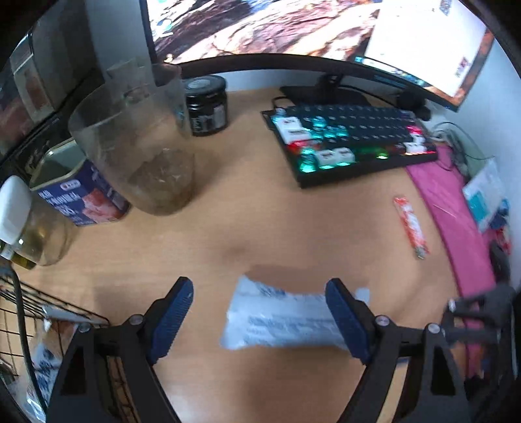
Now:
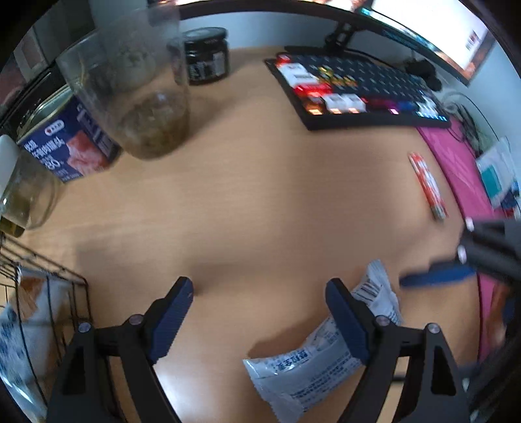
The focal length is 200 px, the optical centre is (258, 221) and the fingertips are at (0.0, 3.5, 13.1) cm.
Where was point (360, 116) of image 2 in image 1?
[350, 168]
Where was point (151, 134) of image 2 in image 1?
[161, 196]
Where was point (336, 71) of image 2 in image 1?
[328, 121]
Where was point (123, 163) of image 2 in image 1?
[134, 216]
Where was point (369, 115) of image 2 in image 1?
[357, 165]
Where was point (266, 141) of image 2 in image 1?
[264, 201]
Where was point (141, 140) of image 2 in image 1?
[150, 197]
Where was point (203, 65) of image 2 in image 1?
[205, 119]
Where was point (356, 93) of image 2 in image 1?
[346, 145]
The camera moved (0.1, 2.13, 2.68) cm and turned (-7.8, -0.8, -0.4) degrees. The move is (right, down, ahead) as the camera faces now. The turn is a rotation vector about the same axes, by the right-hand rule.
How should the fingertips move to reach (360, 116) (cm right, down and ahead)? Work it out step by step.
Match in image 1: (350, 168)
Lens distortion: too large to triangulate
Depth by eye ≈ 16.2 cm
Right of the camera ≈ 10.3 cm
Down from the camera ≈ -10.6 cm
From the fingertips = (right, down, depth) - fingertips = (10.3, -10.6, 16.2) - (0.0, 3.5, 13.1) = (10.3, -14.1, 3.1) cm
If I closed now, would that point be between the fingertips? no
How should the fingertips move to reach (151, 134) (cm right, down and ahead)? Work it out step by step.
Match in image 1: (161, 196)
Lens distortion: too large to triangulate
Depth by eye ≈ 12.3 cm
Right of the camera ≈ -7.9 cm
Down from the camera ≈ -6.4 cm
From the fingertips = (right, down, depth) - fingertips = (-7.9, -6.4, 12.3) - (0.0, 3.5, 13.1) = (-7.9, -9.9, -0.8) cm
If I closed now, would that point be between the fingertips? no
